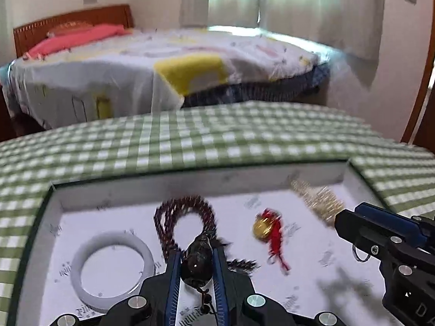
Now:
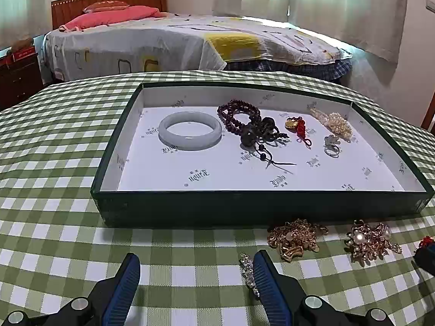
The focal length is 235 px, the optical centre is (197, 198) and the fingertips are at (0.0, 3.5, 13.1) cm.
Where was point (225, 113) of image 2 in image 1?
[161, 225]
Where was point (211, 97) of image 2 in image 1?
[146, 189]
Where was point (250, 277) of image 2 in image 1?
out of view
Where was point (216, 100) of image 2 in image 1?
[154, 192]
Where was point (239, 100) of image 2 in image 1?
[182, 197]
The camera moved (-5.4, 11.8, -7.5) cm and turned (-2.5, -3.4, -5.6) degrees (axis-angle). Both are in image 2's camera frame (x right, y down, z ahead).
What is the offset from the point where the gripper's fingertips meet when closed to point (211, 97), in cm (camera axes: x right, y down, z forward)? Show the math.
In image 1: (146, 189)
Lens distortion: too large to triangulate
Depth by eye ≈ 29.6 cm
Right of the camera ≈ 1.9 cm
Down from the camera ≈ -13.7 cm
From the fingertips = (right, down, depth) − fingertips = (1.9, -13.7, 29.6) − (0.0, 3.5, 13.1) = (1.9, -17.2, 16.5) cm
Between the fingers? no
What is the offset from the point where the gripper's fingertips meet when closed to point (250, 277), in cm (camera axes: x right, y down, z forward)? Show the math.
In image 1: out of view, so can't triangulate
Depth by eye ≈ 13.8 cm
Right of the camera ≈ 3.3 cm
Down from the camera ≈ 4.9 cm
From the fingertips = (right, down, depth) − fingertips = (3.3, 4.9, 13.8) − (0.0, 3.5, 13.1) = (3.3, 1.4, 0.7) cm
Between the fingers? maybe
